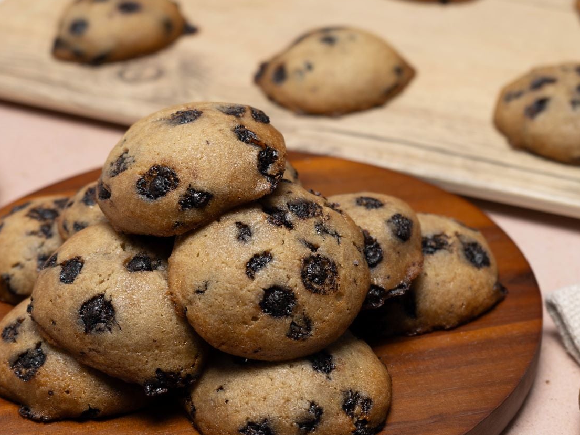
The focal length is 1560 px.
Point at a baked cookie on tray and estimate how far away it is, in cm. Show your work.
Pixel: (292, 402)
Opposite edges: (189, 413), (390, 392)
Apparent span = sqrt((390 - 189)^2 + (413 - 392)^2) = 202 px
True span ≈ 6.1 cm
Distance = focal length * true span / apparent span = 1560 * 6.1 / 202 = 47.1 cm
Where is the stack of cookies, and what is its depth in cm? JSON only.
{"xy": [218, 287], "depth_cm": 45.1}
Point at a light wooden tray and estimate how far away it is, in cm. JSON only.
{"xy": [419, 33], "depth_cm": 73.5}
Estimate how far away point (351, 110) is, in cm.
67.4
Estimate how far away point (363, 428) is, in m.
0.470
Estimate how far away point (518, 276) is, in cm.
54.1
